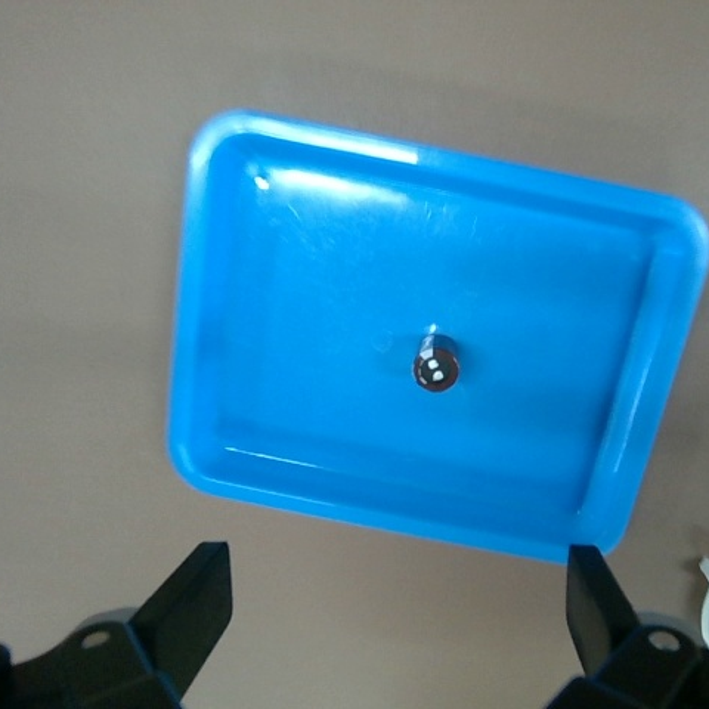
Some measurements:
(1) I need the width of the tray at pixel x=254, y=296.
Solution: About 33.3 cm across.
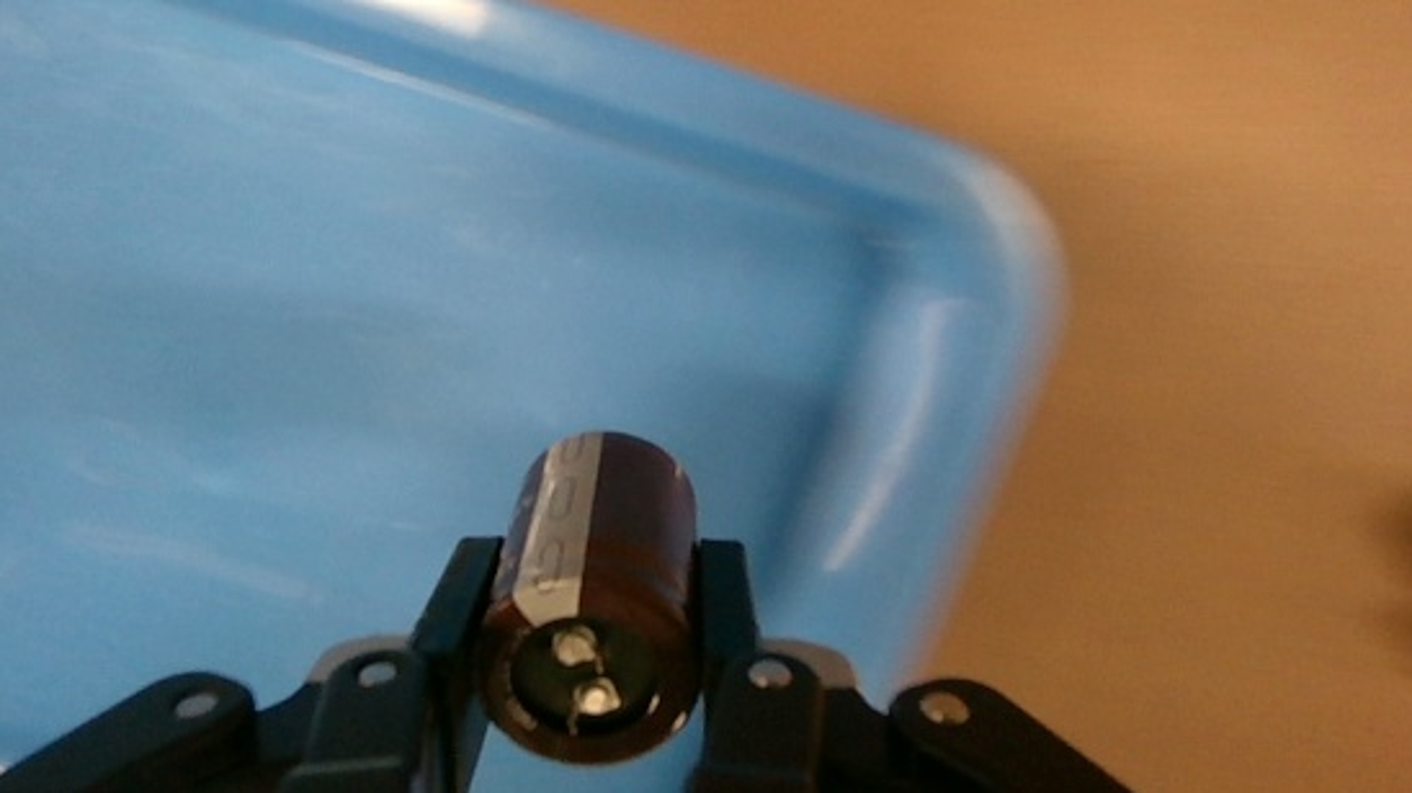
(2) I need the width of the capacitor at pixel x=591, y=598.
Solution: About 2.7 cm across.
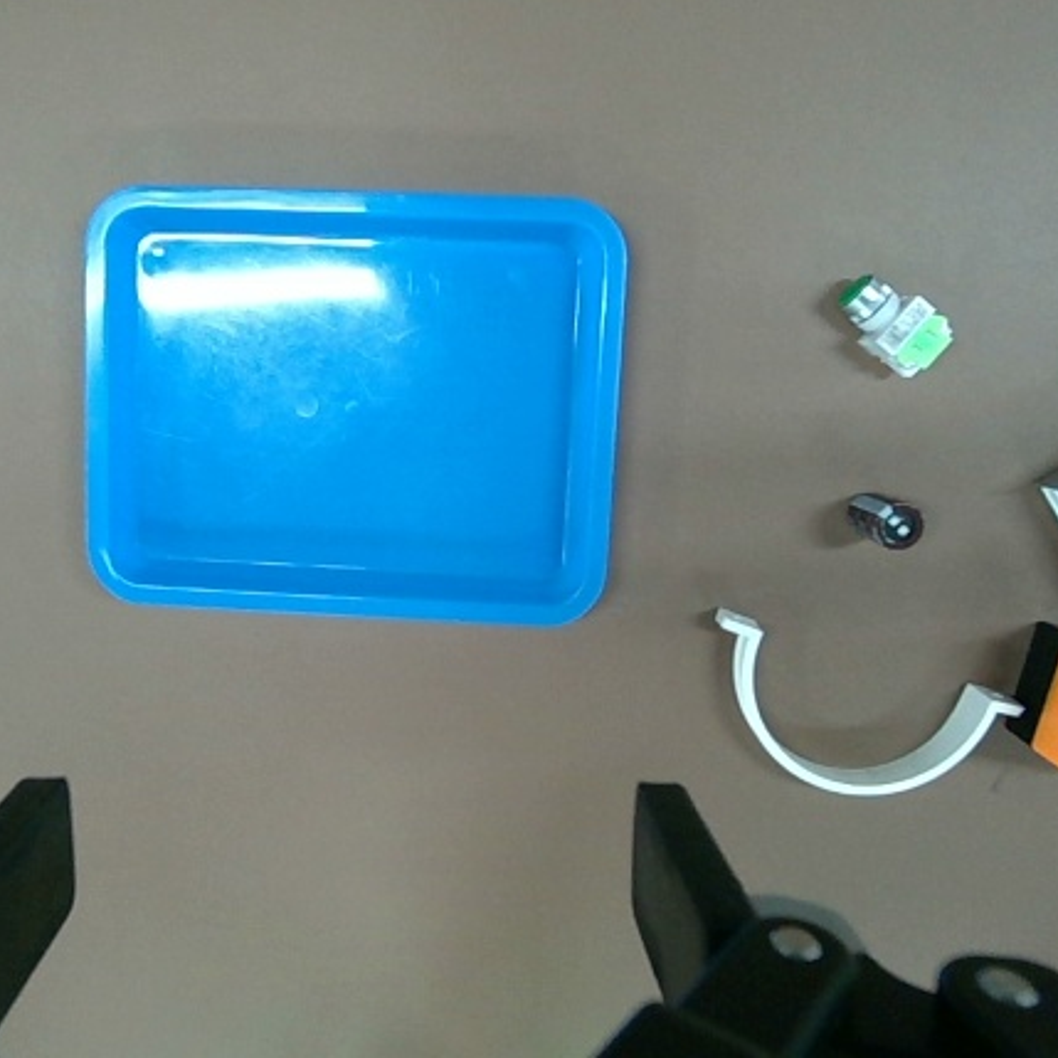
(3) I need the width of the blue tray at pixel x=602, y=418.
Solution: About 33.3 cm across.
